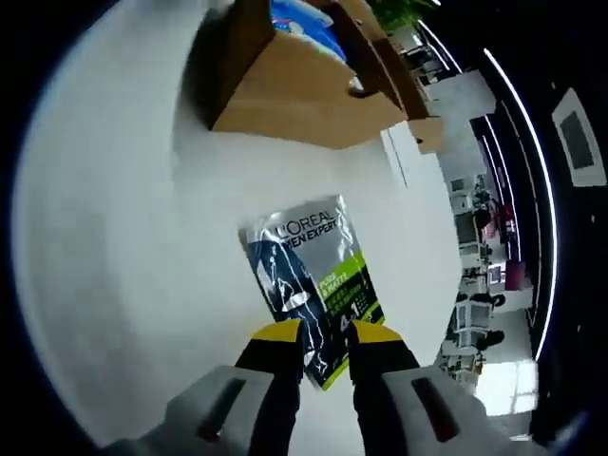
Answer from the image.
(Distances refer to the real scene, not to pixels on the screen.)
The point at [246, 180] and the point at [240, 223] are 1.1 inches apart.
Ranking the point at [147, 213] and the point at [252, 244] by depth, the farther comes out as the point at [252, 244].
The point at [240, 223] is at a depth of 4.5 inches.
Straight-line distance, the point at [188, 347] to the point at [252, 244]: 3.1 inches.
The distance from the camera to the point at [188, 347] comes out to 3.5 inches.
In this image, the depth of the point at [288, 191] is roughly 5.3 inches.
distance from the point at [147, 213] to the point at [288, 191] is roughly 3.6 inches
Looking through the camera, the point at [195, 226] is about 3.8 inches away.
